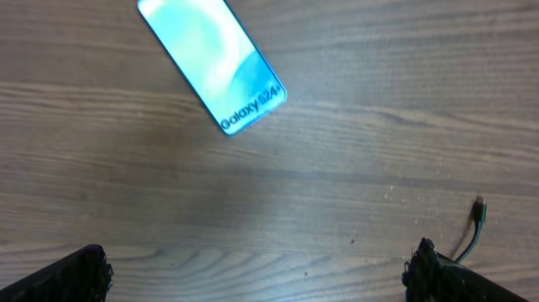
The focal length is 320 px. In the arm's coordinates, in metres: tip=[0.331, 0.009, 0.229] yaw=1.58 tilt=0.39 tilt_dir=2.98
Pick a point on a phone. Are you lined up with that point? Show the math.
Phone: pixel (194, 24)
Spot straight below the gripper: (247, 166)
Offset right in the image: about -0.052 m
Offset up in the image: about 0.139 m
Image right, in the arm's axes = (cos(yaw), sin(yaw)) = (cos(1.58), sin(1.58)) = (-0.009, 1.000)
Image up, in the arm's axes = (-sin(yaw), cos(yaw)) = (-1.000, -0.009)
Move = offset right * image right + offset up * image up = -0.052 * (-0.009, 1.000) + 0.139 * (-1.000, -0.009) = (-0.139, -0.053) m
New position = tip + move = (0.331, 0.009) + (-0.139, -0.053) = (0.192, -0.044) m
Distance to move = sqrt((-0.139)^2 + (-0.053)^2) = 0.149 m
Lined up (within 0.02 m)? 0.149 >= 0.02, so no
